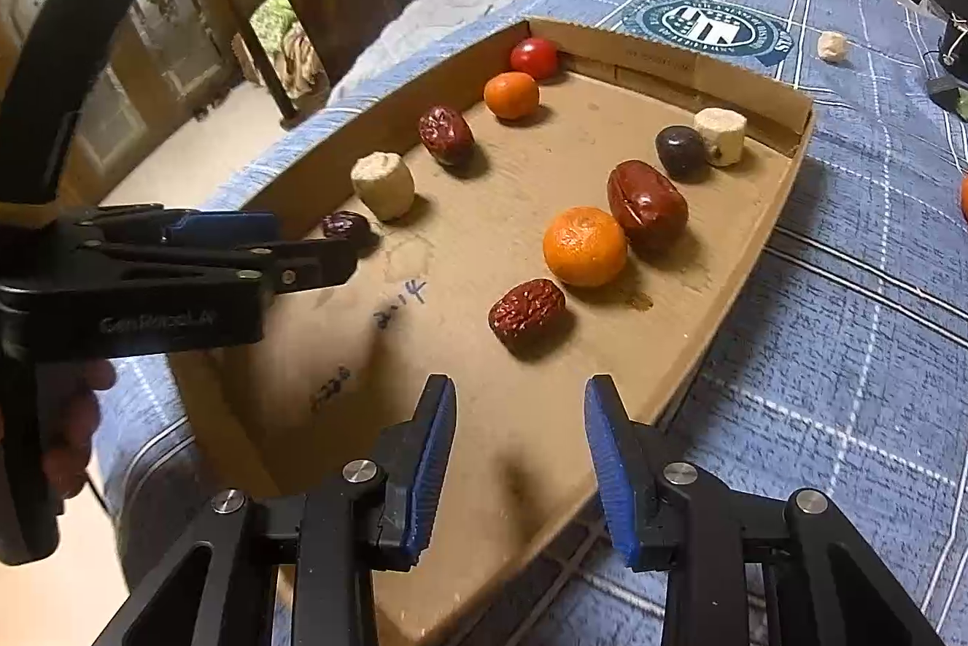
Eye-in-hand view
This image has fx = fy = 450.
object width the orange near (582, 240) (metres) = 0.031
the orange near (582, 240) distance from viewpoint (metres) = 0.162
